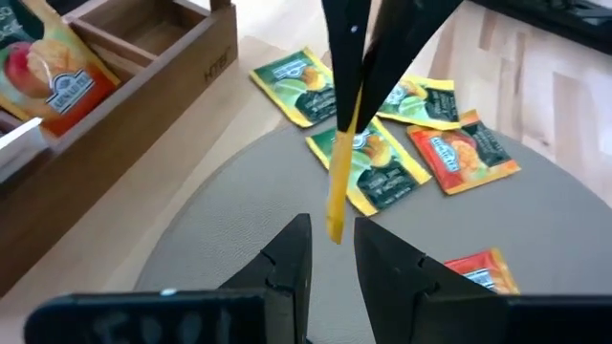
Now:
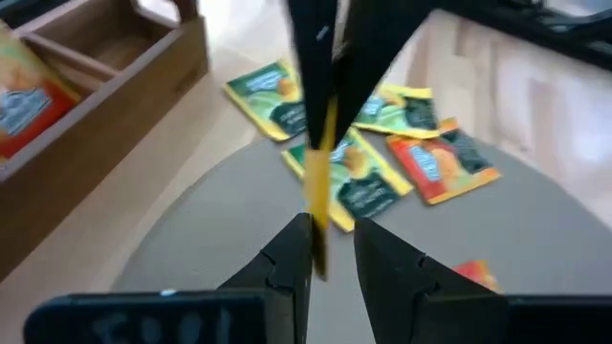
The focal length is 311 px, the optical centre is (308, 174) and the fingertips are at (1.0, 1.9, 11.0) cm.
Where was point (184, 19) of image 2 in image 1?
[215, 7]
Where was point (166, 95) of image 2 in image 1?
[198, 80]
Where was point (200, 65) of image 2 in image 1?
[229, 52]
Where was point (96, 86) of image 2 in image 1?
[135, 70]
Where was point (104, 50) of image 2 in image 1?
[139, 36]
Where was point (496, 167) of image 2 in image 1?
[516, 161]
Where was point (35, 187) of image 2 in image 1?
[83, 163]
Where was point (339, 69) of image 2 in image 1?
[369, 61]
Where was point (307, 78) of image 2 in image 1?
[336, 69]
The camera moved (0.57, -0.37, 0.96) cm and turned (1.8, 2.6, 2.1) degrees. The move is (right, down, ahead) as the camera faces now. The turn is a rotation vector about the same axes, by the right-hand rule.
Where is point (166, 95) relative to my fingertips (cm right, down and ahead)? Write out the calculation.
In image 1: (198, 80)
Lens distortion: small
Corrected for the turn = (198, 80) rotated by (-1.8, -2.6, -2.1) degrees = (180, 93)
Parallax in x = 180 - 166 = 14 px
Pixels from centre = 180 - 308 = -128 px
Depth = (focal length × move right - pixels from centre × move ahead) / parallax = (311 × 0.57 - (-128) × 0.96) / 14 = (177.27 - (-122.88)) / 14 = 300.15 / 14 = 21.4 cm
Right of the camera = (x - centre x) × depth / focal length = (166 - 308) × 21.4 / 311 = -9.8 cm
Down from the camera = (y - centre y) × depth / focal length = (95 - 174) × 21.4 / 311 = -5.4 cm
Offset = (right, down, depth) - fingertips = (-9.8, -5.4, 21.4) - (1.0, 1.9, 11.0) = (-10.8, -7.3, 10.4) cm
Is that point where the fingertips would close? no
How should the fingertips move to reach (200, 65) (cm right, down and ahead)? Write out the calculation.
In image 1: (229, 52)
Lens distortion: small
Corrected for the turn = (229, 52) rotated by (-1.8, -2.6, -2.1) degrees = (211, 65)
Parallax in x = 211 - 200 = 11 px
Pixels from centre = 211 - 308 = -97 px
Depth = (focal length × move right - pixels from centre × move ahead) / parallax = (311 × 0.57 - (-97) × 0.96) / 11 = (177.27 - (-93.12)) / 11 = 270.39 / 11 = 24.6 cm
Right of the camera = (x - centre x) × depth / focal length = (200 - 308) × 24.6 / 311 = -8.5 cm
Down from the camera = (y - centre y) × depth / focal length = (65 - 174) × 24.6 / 311 = -8.6 cm
Offset = (right, down, depth) - fingertips = (-8.5, -8.6, 24.6) - (1.0, 1.9, 11.0) = (-9.5, -10.5, 13.6) cm
Is that point where the fingertips would close? no
